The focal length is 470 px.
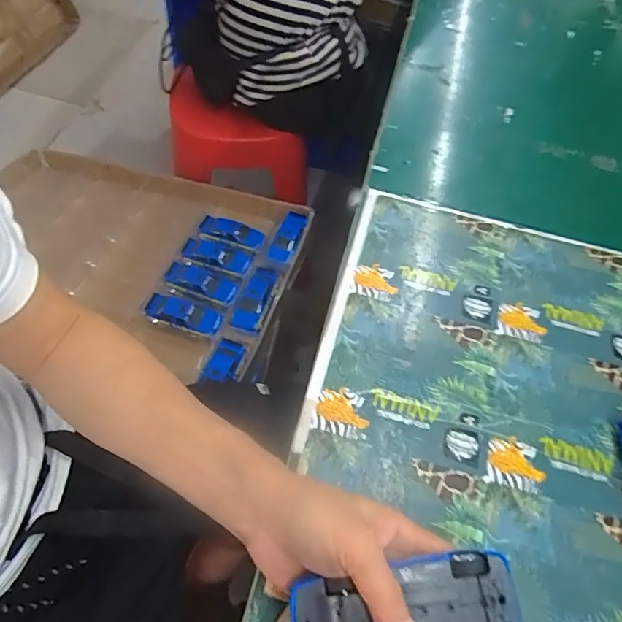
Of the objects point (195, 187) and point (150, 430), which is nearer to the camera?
point (150, 430)

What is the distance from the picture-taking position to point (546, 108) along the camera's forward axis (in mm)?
678

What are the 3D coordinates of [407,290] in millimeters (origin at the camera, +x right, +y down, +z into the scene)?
(96, -20, 471)

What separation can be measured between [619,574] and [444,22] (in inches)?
30.26

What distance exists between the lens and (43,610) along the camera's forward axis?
0.412m

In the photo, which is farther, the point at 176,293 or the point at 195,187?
the point at 195,187

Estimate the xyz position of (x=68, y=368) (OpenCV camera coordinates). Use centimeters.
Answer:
(-19.0, 4.5, 37.1)

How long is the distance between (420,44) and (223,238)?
46.8 cm

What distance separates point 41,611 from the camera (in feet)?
1.349

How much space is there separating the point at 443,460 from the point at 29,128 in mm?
1946

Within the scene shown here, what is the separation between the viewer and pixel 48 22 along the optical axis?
1.819 metres

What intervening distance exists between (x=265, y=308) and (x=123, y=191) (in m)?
0.433

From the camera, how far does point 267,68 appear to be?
86.8cm

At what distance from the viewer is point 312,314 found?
4.194ft

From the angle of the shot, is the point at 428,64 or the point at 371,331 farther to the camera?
the point at 428,64

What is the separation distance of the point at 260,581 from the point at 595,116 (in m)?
0.756

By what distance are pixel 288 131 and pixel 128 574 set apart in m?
0.843

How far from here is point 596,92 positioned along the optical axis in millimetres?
740

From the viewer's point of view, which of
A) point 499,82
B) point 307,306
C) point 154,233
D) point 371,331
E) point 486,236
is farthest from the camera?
point 307,306

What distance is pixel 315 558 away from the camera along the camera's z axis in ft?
0.878

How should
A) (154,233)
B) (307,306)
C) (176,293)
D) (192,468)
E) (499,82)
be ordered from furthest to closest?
1. (307,306)
2. (154,233)
3. (176,293)
4. (499,82)
5. (192,468)

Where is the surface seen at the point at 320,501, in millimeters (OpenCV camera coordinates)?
(6, 114, 282)

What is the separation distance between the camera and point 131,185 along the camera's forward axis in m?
1.008
